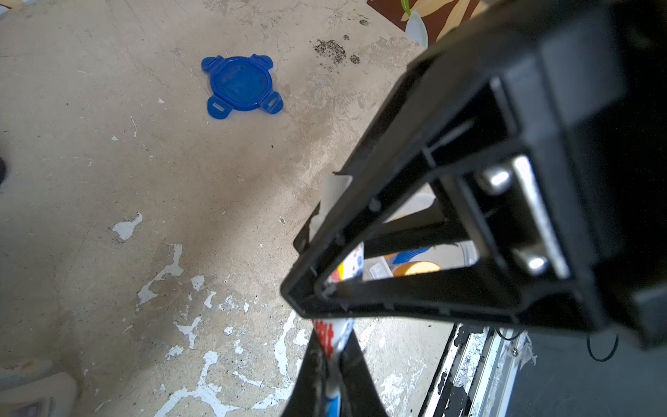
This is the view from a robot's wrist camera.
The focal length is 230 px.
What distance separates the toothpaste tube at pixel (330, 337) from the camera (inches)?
~3.2 inches
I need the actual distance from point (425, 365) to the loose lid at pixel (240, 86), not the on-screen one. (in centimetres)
~42.4 centimetres
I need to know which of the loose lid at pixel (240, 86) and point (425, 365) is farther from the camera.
The loose lid at pixel (240, 86)
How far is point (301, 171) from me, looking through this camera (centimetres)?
~32.4 centimetres
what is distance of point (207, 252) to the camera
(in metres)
~0.269 metres
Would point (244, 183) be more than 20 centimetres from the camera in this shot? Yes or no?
Yes
